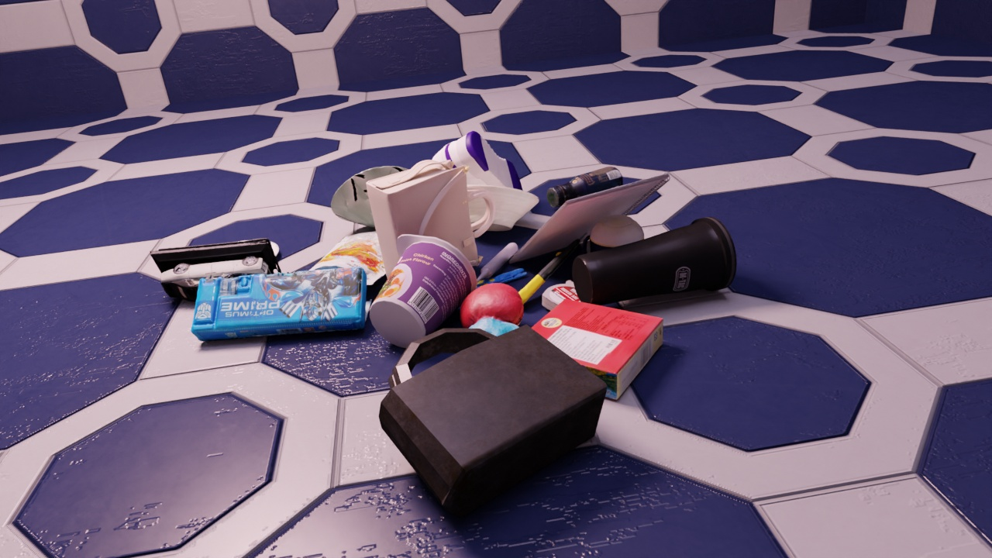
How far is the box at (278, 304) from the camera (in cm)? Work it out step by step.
Edge pixels: (193, 308), (366, 296)
Real size ≈ 25.4 cm
Size in pixels = √((366 − 193)² + (308 − 296)²) = 173 px
Focal length ≈ 710 px
Distance from the camera = focal length × real size ÷ size in pixels = 710 × 25.4 ÷ 173 = 104.2 cm
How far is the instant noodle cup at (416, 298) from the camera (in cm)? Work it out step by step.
Edge pixels: (445, 241), (402, 348)
Real size ≈ 15.9 cm
Size in pixels = √((445 − 402)² + (348 − 241)²) = 115 px
Distance from the camera = focal length × real size ÷ size in pixels = 710 × 15.9 ÷ 115 = 98.2 cm
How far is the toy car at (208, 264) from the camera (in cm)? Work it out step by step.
Edge pixels: (159, 278), (279, 266)
Real size ≈ 19.6 cm
Size in pixels = √((279 − 159)² + (278 − 266)²) = 121 px
Distance from the camera = focal length × real size ÷ size in pixels = 710 × 19.6 ÷ 121 = 115.0 cm
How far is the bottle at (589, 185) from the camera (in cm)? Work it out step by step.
Edge pixels: (547, 199), (620, 172)
Real size ≈ 15.3 cm
Size in pixels = √((620 − 547)² + (199 − 172)²) = 78 px
Distance from the camera = focal length × real size ÷ size in pixels = 710 × 15.3 ÷ 78 = 139.3 cm
